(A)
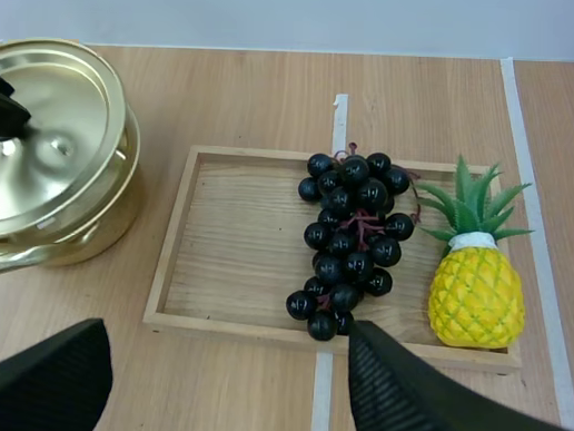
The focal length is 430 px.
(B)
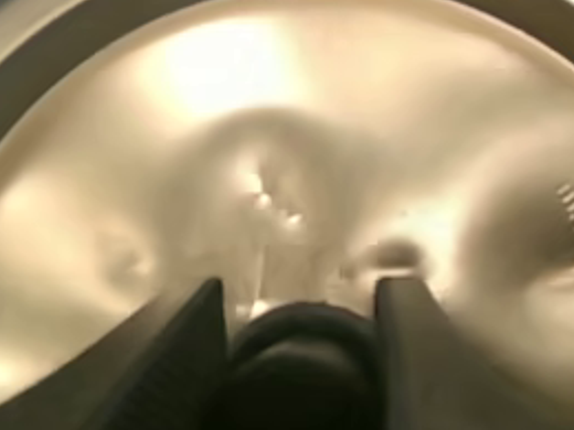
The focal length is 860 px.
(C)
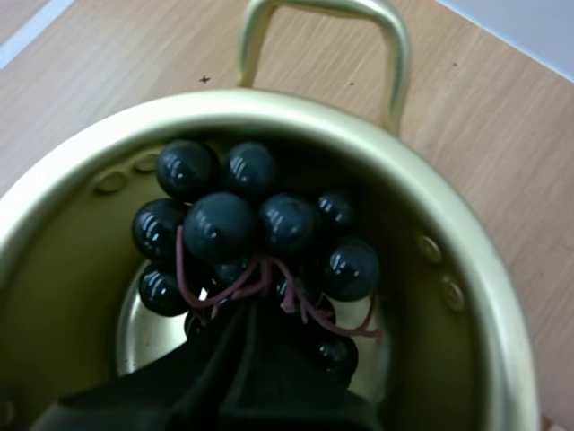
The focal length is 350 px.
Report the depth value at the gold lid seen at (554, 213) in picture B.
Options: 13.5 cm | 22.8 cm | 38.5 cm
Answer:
13.5 cm
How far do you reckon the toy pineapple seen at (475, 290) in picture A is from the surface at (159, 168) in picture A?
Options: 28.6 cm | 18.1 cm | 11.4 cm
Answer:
28.6 cm
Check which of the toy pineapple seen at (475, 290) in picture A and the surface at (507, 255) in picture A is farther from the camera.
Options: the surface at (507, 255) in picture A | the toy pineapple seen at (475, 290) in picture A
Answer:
the surface at (507, 255) in picture A
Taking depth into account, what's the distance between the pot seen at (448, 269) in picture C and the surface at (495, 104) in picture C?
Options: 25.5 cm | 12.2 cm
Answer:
12.2 cm
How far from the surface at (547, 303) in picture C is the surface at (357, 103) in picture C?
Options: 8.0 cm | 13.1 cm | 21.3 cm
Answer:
13.1 cm
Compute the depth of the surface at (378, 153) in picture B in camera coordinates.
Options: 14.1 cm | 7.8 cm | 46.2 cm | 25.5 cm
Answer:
14.1 cm
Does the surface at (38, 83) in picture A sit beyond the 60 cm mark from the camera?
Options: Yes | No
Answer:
No
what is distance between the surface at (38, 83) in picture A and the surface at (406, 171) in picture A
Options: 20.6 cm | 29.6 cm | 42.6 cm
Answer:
29.6 cm
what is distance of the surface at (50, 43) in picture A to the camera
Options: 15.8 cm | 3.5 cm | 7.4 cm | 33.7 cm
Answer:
33.7 cm
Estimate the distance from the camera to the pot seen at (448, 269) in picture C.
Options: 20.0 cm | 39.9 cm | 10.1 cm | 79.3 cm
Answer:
10.1 cm
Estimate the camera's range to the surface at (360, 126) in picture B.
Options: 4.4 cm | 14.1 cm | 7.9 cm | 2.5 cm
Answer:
14.1 cm
